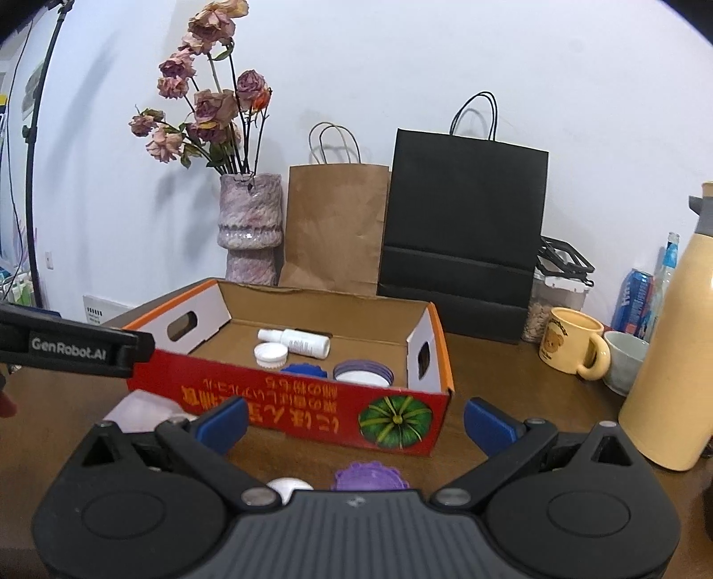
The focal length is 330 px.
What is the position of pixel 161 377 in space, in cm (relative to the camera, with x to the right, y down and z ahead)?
(-19.3, 5.5, 28.0)

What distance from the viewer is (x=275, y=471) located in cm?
24.3

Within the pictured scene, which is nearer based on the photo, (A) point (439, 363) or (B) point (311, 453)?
(B) point (311, 453)

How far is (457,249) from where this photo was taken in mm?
508

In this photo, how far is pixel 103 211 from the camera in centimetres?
83.8

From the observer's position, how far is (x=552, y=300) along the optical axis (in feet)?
1.62

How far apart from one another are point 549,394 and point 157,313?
1.655 feet

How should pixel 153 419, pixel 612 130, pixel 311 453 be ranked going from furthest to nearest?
pixel 612 130 > pixel 311 453 > pixel 153 419

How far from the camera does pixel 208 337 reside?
17.31 inches

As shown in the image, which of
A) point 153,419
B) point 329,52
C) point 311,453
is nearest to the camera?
point 153,419

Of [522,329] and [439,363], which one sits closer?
[439,363]

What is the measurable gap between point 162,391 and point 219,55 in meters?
0.48

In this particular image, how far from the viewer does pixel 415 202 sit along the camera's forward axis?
504 mm

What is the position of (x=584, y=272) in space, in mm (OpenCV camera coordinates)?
(390, -84, 470)

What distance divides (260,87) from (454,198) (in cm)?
36.7

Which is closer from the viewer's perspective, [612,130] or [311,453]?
[311,453]

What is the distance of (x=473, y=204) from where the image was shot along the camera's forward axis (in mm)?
478

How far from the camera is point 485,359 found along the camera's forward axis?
1.526 feet

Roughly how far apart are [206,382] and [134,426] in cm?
7.9

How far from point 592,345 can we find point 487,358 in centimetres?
17.0

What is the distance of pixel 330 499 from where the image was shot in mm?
55

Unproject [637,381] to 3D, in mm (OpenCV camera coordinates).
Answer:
(340, 73, 291)

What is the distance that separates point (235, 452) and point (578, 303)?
55.5 centimetres
